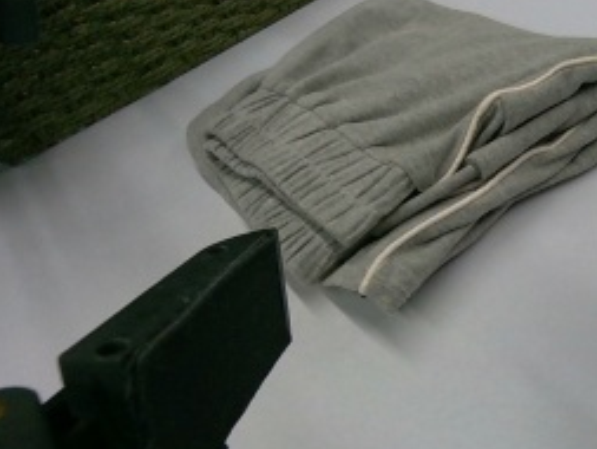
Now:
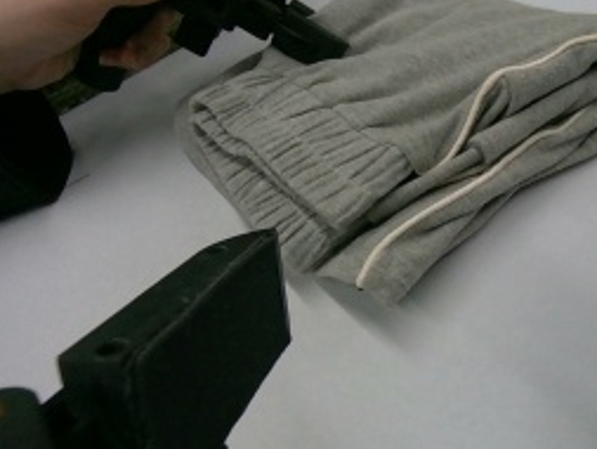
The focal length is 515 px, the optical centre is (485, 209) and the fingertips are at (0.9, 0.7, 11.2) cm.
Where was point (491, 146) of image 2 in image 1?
[487, 163]
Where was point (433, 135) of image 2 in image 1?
[433, 155]
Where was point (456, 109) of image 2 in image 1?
[454, 129]
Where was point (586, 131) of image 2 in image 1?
[577, 148]
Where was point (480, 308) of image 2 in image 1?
[476, 314]
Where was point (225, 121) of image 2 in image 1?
[235, 146]
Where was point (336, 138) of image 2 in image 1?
[340, 158]
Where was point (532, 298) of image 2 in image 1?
[526, 305]
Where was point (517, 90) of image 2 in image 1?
[512, 111]
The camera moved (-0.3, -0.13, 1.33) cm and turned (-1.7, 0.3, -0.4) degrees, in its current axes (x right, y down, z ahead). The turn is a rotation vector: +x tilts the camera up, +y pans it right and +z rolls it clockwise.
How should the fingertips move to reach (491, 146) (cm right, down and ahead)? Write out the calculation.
Same point in image 1: (487, 163)
Lens distortion: small
With the camera's turn undone = (487, 163) rotated by (1.7, -0.3, 0.4) degrees = (485, 148)
Disparity in x = 485 - 491 = -6 px, too small to triangulate
Depth: about 21.5 cm
Right of the camera = (x - centre x) * depth / focal length = (491 - 485) * 21.5 / 515 = 0.3 cm
Down from the camera = (y - centre y) * depth / focal length = (146 - 209) * 21.5 / 515 = -2.6 cm
From the fingertips = (right, down, depth) - fingertips = (0.3, -2.6, 21.5) - (0.9, 0.7, 11.2) = (-0.6, -3.3, 10.3) cm
Between the fingers? no
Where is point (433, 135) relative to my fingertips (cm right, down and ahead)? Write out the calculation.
Same point in image 1: (433, 155)
Lens distortion: small
With the camera's turn undone = (433, 155) rotated by (1.7, -0.3, 0.4) degrees = (431, 139)
Disparity in y = 139 - 135 = 4 px, too small to triangulate
Depth: about 22.4 cm
Right of the camera = (x - centre x) * depth / focal length = (433 - 485) * 22.4 / 515 = -2.3 cm
Down from the camera = (y - centre y) * depth / focal length = (135 - 209) * 22.4 / 515 = -3.2 cm
From the fingertips = (right, down, depth) - fingertips = (-2.3, -3.2, 22.4) - (0.9, 0.7, 11.2) = (-3.2, -3.9, 11.2) cm
Between the fingers? no
